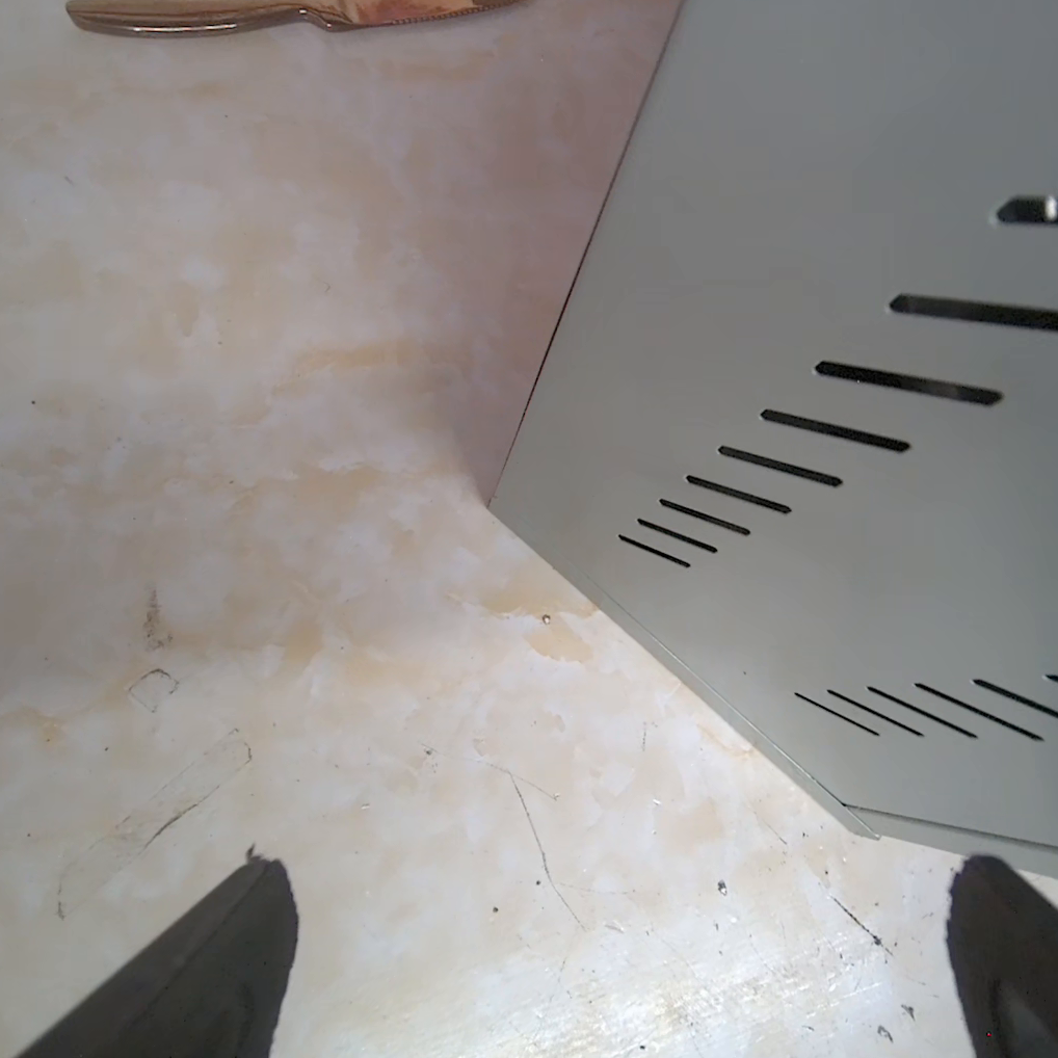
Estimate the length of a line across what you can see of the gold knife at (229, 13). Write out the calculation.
Real span ≈ 20.1 cm
Endpoints: (72, 21), (520, 0)
Span in pixels = sqrt((520 - 72)^2 + (21 - 0)^2) = 448 px
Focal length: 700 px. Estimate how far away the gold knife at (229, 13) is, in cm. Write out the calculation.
Depth = focal length * real span / span in pixels = 700 * 20.1 / 448 = 31.4 cm
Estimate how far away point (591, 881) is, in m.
0.271
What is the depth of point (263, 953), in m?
0.090
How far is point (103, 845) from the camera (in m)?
0.232
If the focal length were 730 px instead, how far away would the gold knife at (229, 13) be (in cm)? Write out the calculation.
Depth = focal length * real span / span in pixels = 730 * 20.1 / 448 = 32.8 cm
